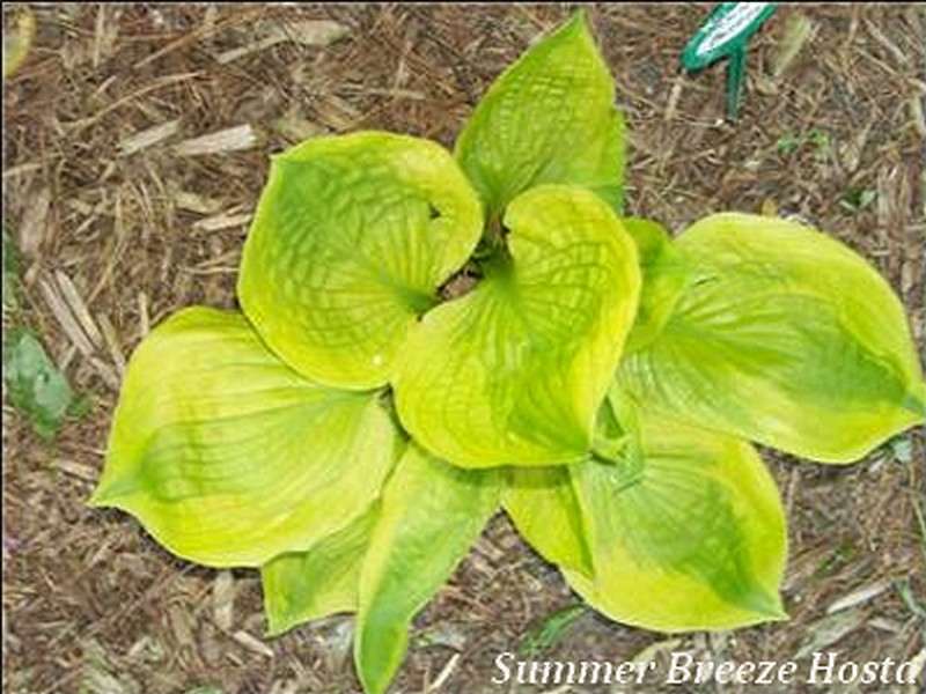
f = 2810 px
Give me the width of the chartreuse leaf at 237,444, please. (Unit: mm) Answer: Approximately 131 millimeters.
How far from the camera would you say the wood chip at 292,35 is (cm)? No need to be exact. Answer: Maybe 147 centimeters.
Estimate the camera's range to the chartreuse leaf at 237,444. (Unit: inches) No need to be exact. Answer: The depth is 53 inches.
